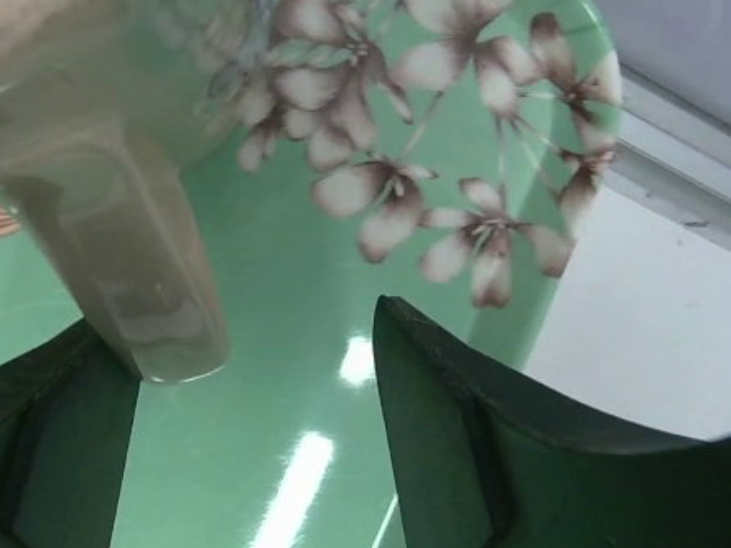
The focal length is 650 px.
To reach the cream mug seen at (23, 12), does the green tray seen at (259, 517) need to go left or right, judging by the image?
left
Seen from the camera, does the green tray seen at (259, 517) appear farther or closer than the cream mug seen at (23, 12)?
farther
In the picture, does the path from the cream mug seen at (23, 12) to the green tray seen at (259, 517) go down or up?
down
